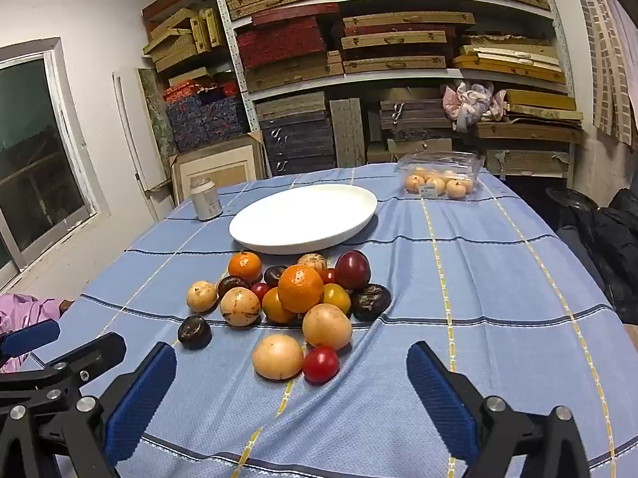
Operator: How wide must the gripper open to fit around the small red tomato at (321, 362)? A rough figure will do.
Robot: 3 centimeters
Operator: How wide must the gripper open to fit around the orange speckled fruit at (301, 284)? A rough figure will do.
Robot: 4 centimeters
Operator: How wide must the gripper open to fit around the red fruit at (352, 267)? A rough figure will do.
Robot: 4 centimeters
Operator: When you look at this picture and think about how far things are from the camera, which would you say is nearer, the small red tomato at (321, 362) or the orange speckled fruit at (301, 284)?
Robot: The small red tomato
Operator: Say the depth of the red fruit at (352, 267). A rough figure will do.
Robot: 29 centimeters
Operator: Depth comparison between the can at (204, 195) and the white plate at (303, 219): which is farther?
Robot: The can
